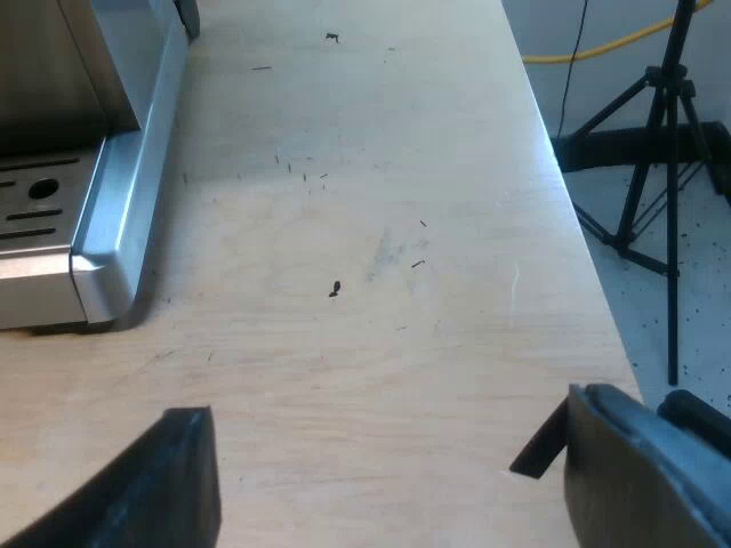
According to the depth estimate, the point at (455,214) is 470 millimeters from the camera.
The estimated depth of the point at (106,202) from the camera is 422 millimeters.
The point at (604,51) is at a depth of 1286 millimeters.
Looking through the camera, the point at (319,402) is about 384 millimeters away.
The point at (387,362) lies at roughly 398 millimeters from the camera.
